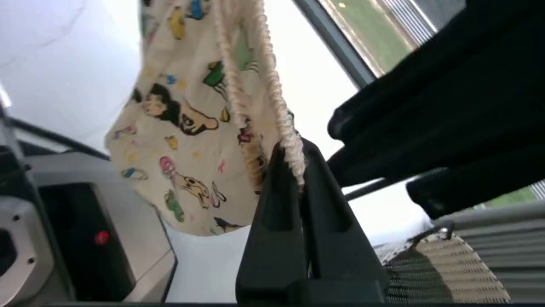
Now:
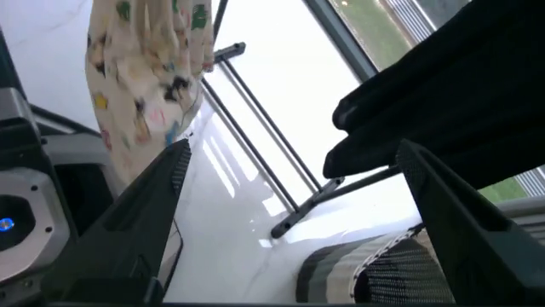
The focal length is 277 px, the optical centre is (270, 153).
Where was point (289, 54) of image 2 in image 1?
[283, 61]
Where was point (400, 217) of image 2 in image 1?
[401, 223]
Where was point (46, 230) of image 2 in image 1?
[28, 262]
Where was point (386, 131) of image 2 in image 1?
[382, 141]
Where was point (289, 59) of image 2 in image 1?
[284, 67]
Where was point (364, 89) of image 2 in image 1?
[360, 97]
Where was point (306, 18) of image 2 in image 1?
[300, 25]
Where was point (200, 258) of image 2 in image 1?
[198, 272]
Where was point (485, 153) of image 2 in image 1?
[483, 163]
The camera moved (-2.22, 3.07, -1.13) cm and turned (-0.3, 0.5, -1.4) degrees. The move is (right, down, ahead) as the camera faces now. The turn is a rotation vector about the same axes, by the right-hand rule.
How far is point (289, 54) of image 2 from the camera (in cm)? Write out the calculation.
In image 1: (283, 61)
Lens distortion: small
Corrected for the turn = (283, 61) rotated by (0.3, -0.5, 1.4) degrees = (283, 60)
Disparity in x = 283 - 289 = -6 px, too small to triangulate
Depth ≈ 115.8 cm
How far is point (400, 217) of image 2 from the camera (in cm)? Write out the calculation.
In image 1: (401, 223)
Lens distortion: small
Corrected for the turn = (401, 223) rotated by (0.3, -0.5, 1.4) degrees = (396, 224)
Disparity in y = 224 - 217 = 7 px, too small to triangulate
Depth ≈ 135.5 cm
